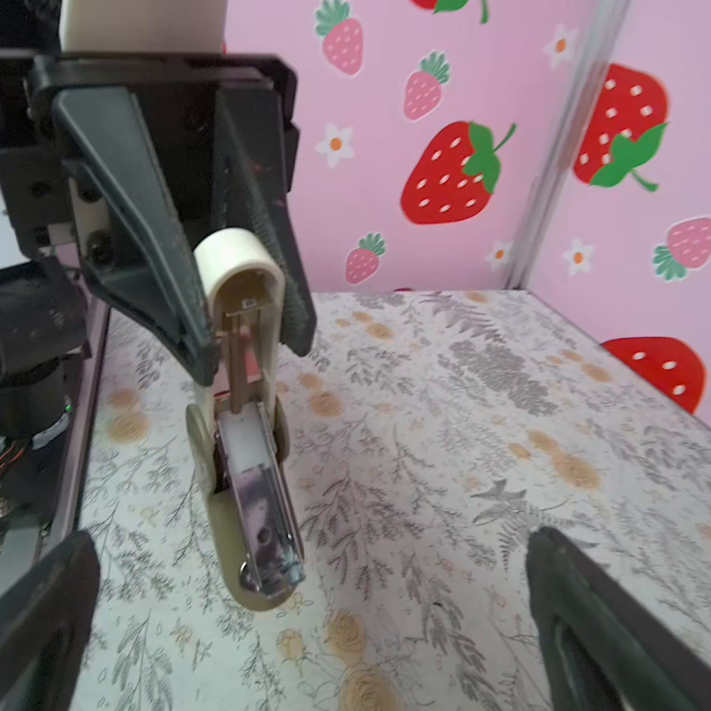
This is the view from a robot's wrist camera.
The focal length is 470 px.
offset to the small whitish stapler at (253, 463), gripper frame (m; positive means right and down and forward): (-0.017, 0.021, 0.044)
